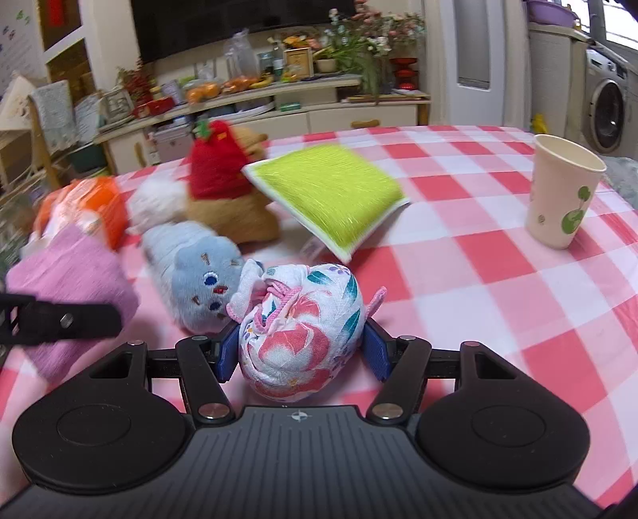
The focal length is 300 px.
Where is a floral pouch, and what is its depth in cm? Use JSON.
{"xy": [301, 335], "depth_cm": 9.6}
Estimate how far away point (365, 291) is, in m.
0.173
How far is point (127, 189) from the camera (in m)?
0.388
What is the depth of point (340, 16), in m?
1.061
